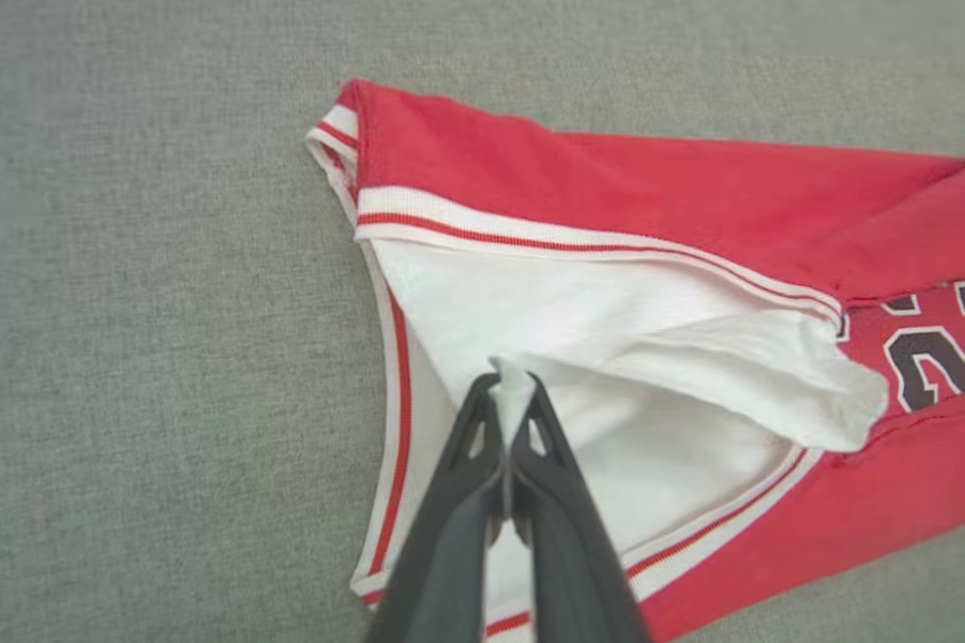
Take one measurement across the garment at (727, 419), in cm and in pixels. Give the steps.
True size ~ 19.6 cm
Opposite edges: (708, 622), (753, 144)
Size in the image = sqrt((753 - 708)**2 + (622 - 144)**2) = 480 px
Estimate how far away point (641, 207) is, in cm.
20.2
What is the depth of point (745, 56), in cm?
24.7
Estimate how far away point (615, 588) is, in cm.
6.3
